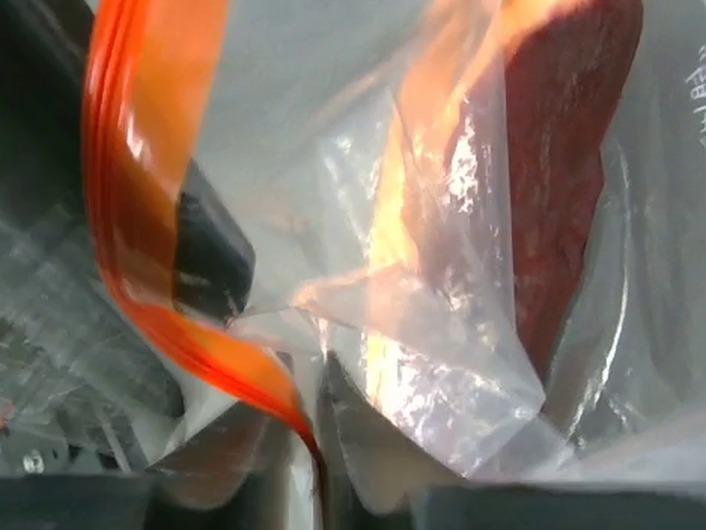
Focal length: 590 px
Prompt: Depth estimate for the spot at pixel (214,449), please.
A) 3.3 inches B) 1.6 inches
Response: A

Prompt: quick check: the spot at pixel (240,499) or the spot at pixel (158,493) closer to cam?
A) the spot at pixel (240,499) B) the spot at pixel (158,493)
Response: B

Prompt: Given the spot at pixel (42,481) and the spot at pixel (258,469), return the one farther from the camera.
A) the spot at pixel (42,481) B) the spot at pixel (258,469)
Response: B

Prompt: Can you estimate how far the spot at pixel (158,493) is from the spot at pixel (63,447)?
A) 31.8 inches B) 4.0 inches C) 8.0 inches D) 15.9 inches
Response: D

Prompt: Does the camera see the spot at pixel (63,447) from a shorter distance than the spot at pixel (74,488)?
A) No B) Yes
Response: A

Prompt: From the spot at pixel (42,481), how far is the spot at pixel (74,488) (inches)?
Response: 0.1 inches.

